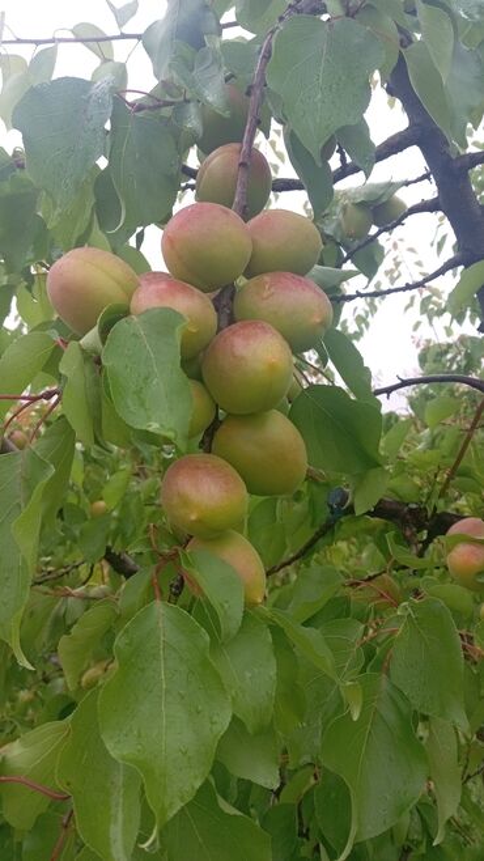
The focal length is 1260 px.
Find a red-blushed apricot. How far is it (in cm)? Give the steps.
Position in the image: (287, 306)
Edges: (242, 287), (328, 326)
Size in pixels = √((328 - 242)² + (326 - 287)²) = 94 px
Physical size ≈ 4.6 cm
Depth = focal length · physical size / size in pixels = 1260 · 4.6 / 94 = 61.7 cm
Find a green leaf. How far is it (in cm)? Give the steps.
Position in the image: (170, 696)
Edges: (157, 602), (170, 817)
Size in pixels = √((170 - 157)² + (817 - 602)²) = 215 px
Physical size ≈ 8.4 cm
Depth = focal length · physical size / size in pixels = 1260 · 8.4 / 215 = 49.2 cm
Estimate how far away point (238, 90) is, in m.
0.738
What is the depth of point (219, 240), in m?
0.602
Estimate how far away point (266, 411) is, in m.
0.603
